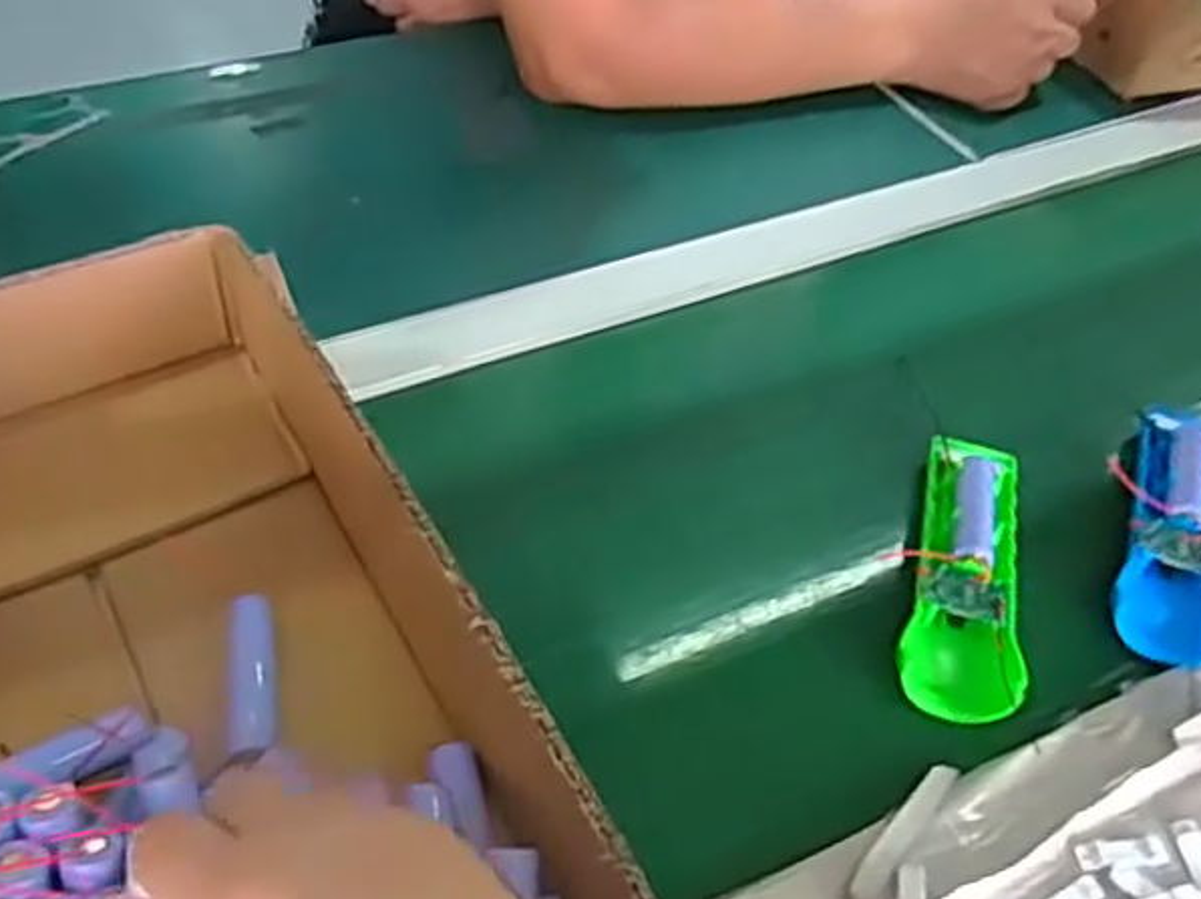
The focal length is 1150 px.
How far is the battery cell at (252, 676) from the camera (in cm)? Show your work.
Edge pixels: (252, 594), (252, 754)
Actual span ≈ 6.3 cm
Apparent span = 754 - 594 = 160 px
Depth = focal length * actual span / apparent span = 1150 * 6.3 / 160 = 45.3 cm
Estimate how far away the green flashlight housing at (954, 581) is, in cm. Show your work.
Edge pixels: (964, 439), (962, 724)
Actual span ≈ 13.4 cm
Apparent span = sqrt((964 - 962)^2 + (724 - 439)^2) = 285 px
Depth = focal length * actual span / apparent span = 1150 * 13.4 / 285 = 54.1 cm
